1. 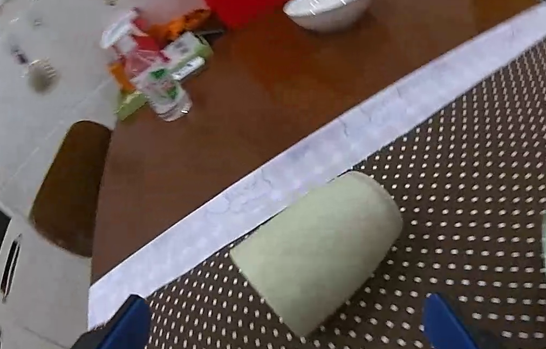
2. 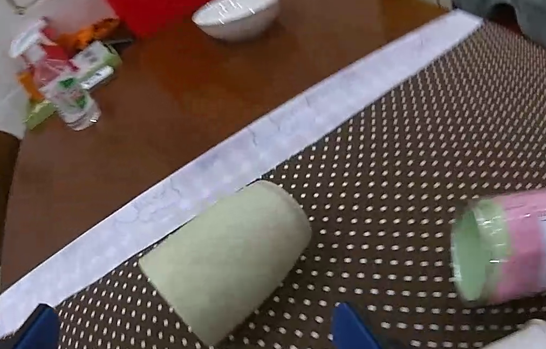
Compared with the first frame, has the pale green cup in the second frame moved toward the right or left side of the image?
left
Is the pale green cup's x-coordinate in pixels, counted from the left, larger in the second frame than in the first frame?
no
